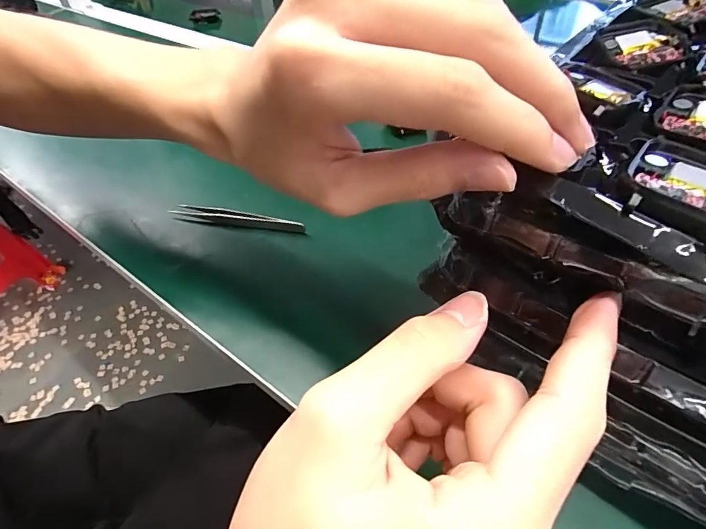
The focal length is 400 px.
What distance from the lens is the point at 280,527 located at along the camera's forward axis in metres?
0.119

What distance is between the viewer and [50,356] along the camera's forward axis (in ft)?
3.689

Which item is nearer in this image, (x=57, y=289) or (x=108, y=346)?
(x=108, y=346)

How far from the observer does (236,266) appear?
300 mm

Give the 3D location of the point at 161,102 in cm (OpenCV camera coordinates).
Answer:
(-9.5, -8.0, 19.9)

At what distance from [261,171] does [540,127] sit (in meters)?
0.107

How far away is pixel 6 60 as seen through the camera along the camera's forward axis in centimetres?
23.3

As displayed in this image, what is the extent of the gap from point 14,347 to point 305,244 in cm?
129.2

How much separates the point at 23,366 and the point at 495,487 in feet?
4.564

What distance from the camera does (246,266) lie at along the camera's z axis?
0.298 metres

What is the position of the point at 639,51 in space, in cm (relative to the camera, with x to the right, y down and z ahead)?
(15.3, -11.4, 21.6)

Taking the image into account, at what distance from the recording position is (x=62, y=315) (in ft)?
4.028

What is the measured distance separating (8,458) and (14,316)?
115.3 cm

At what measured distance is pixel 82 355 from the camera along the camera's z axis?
1124 millimetres

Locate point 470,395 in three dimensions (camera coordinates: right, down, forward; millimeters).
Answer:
(41, 45, 140)

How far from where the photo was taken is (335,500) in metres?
0.115

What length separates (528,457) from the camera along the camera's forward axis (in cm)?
10.6

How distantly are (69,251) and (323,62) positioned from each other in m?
1.673

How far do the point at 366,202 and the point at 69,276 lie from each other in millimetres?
1516

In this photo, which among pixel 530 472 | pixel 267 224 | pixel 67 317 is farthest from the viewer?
pixel 67 317

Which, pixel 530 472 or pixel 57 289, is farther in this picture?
pixel 57 289

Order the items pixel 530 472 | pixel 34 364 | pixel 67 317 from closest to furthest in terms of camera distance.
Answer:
pixel 530 472 → pixel 34 364 → pixel 67 317

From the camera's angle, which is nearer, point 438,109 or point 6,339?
point 438,109
